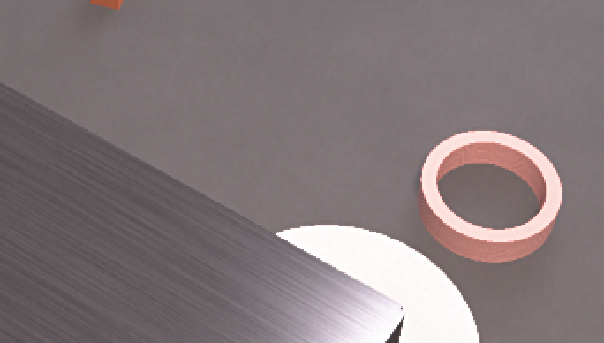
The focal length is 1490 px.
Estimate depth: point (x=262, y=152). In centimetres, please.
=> 106.9 centimeters.
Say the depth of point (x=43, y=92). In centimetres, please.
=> 109.0 centimeters.
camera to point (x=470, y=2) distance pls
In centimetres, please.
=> 117.5 centimeters.
